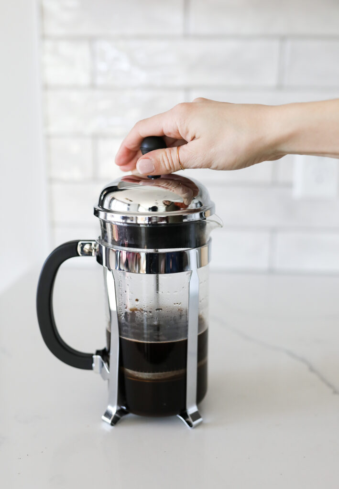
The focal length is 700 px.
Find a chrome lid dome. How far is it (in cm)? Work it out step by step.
Location: (154, 200)
Endpoints: (98, 202), (210, 199)
Size in the image = √((210 - 98)² + (202 - 199)²) = 112 px
Real size ≈ 9.6 cm
Distance = focal length × real size / size in the image = 700 × 9.6 / 112 = 60.0 cm
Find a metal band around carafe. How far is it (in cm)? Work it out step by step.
Location: (153, 259)
Endpoints: (96, 260), (210, 258)
Size in the image = √((210 - 96)² + (260 - 258)²) = 114 px
Real size ≈ 10.0 cm
Distance = focal length × real size / size in the image = 700 × 10.0 / 114 = 61.4 cm
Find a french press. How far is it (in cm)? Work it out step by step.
Location: (146, 294)
Endpoints: (142, 414), (152, 136)
Size in the image = √((152 - 142)² + (414 - 136)²) = 278 px
Real size ≈ 25.2 cm
Distance = focal length × real size / size in the image = 700 × 25.2 / 278 = 63.5 cm
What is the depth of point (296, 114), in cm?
63.1
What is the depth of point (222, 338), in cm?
84.1
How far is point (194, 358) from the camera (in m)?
0.646
